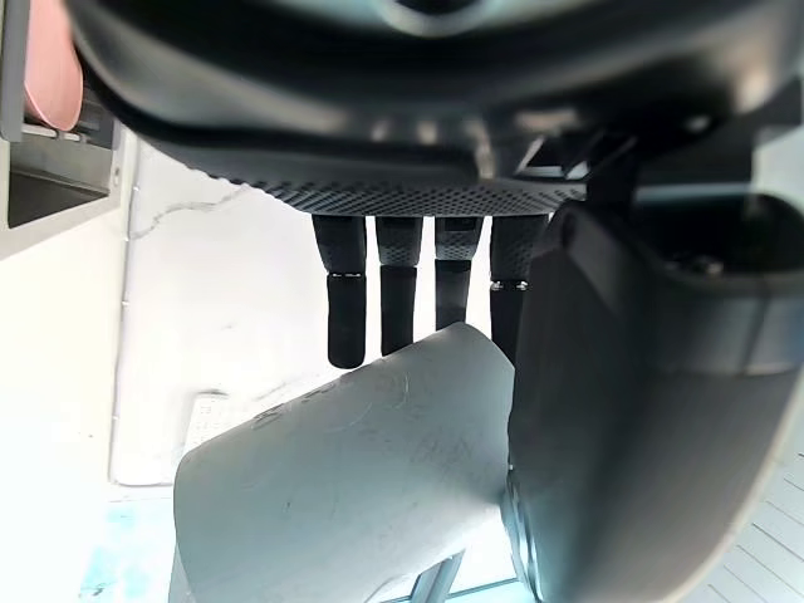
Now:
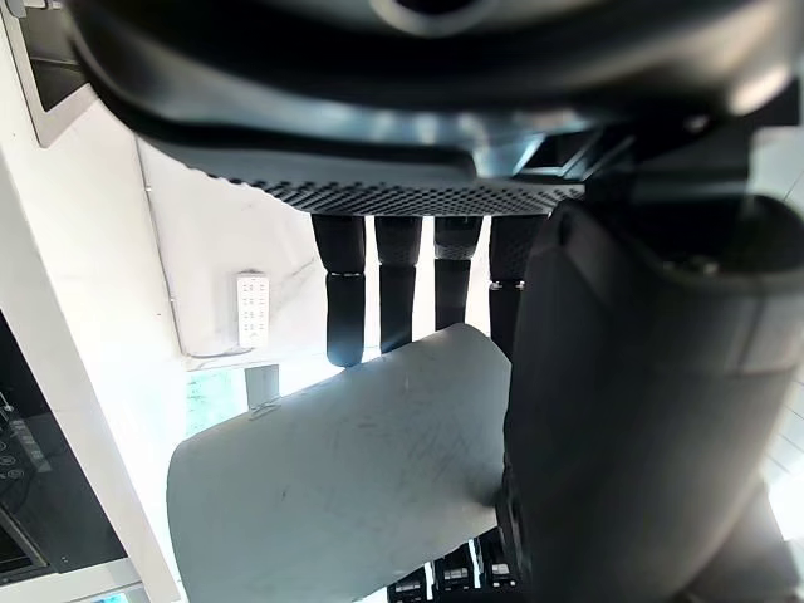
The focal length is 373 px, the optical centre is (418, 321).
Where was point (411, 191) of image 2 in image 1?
on the gripper
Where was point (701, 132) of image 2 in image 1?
on the gripper
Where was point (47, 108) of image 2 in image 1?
[12, 225]
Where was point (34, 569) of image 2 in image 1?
out of view
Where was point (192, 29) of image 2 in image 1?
on the gripper
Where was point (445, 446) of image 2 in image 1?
moved
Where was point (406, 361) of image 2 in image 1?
moved
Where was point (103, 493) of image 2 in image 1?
out of view
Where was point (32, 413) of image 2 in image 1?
out of view
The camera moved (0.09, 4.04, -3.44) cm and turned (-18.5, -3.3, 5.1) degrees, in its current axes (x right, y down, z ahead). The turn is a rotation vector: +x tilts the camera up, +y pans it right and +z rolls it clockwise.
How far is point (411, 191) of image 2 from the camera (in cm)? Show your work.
Match in image 1: it moves with the camera, so can't triangulate
Depth ~ 6.9 cm
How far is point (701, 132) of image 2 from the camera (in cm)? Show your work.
Match in image 1: it moves with the camera, so can't triangulate
Depth ~ 4.6 cm
